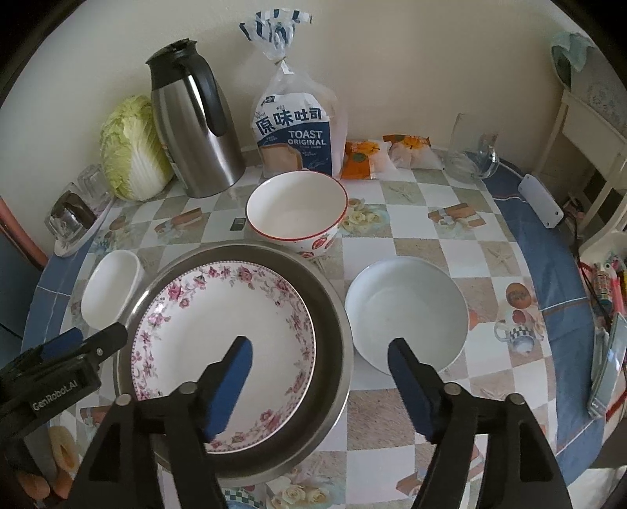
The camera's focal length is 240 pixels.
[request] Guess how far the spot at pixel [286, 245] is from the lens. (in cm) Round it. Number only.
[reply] 24
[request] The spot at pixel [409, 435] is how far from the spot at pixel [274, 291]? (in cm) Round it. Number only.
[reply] 20
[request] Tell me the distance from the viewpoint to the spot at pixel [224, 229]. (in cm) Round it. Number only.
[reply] 32
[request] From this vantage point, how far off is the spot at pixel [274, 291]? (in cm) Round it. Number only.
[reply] 23
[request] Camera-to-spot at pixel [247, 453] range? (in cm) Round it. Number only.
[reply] 13
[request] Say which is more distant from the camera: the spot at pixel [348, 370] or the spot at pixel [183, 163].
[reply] spot at pixel [183, 163]
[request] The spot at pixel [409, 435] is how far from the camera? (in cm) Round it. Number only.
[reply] 18
